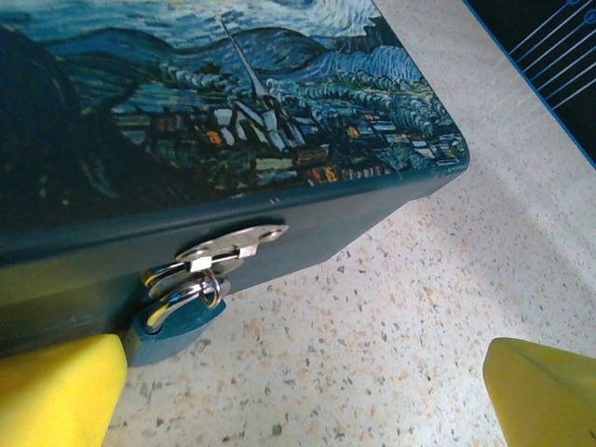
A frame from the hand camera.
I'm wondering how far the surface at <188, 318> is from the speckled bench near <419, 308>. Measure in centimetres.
12.4 centimetres
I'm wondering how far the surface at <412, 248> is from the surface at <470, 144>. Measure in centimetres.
15.7 centimetres
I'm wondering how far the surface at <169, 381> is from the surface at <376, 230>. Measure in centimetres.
12.2 centimetres
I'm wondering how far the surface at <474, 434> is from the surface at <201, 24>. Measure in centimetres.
18.5 centimetres
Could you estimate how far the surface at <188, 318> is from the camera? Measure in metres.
0.091 metres
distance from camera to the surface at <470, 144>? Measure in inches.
11.9 inches
